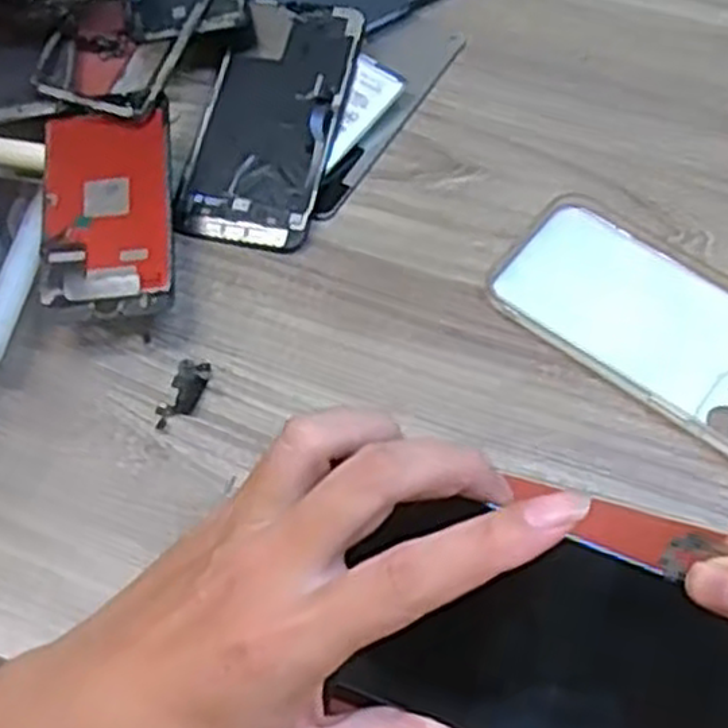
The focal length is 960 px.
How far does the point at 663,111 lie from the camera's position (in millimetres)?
531

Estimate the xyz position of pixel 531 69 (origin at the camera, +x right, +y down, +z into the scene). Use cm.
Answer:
(9.6, -16.8, 54.4)

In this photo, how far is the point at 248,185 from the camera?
497 millimetres

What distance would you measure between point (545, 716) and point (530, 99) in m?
0.36

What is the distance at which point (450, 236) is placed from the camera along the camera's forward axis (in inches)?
19.28

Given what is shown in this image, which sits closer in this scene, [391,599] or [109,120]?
[391,599]

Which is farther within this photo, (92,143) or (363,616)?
(92,143)

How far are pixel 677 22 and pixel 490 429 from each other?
287 mm

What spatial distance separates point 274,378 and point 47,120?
0.18 m

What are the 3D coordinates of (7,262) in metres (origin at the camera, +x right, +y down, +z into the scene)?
(-0.171, -0.049, 0.452)

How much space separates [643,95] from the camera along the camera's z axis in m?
0.54

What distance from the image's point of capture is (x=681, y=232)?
0.49m

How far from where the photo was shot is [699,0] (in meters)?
0.57

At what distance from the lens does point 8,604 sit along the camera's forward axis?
410mm

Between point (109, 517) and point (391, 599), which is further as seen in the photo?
point (109, 517)

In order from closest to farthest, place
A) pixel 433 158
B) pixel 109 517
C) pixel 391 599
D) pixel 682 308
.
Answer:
pixel 391 599
pixel 109 517
pixel 682 308
pixel 433 158

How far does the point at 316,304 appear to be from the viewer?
474 mm

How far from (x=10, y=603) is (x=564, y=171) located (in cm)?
34.3

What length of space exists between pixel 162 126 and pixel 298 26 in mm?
109

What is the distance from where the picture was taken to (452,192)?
502 mm

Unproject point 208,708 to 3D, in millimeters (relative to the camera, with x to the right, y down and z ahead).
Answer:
(-49, 108, 302)

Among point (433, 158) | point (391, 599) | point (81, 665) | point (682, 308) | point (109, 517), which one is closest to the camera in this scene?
point (391, 599)

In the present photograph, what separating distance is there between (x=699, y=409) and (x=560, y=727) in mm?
242
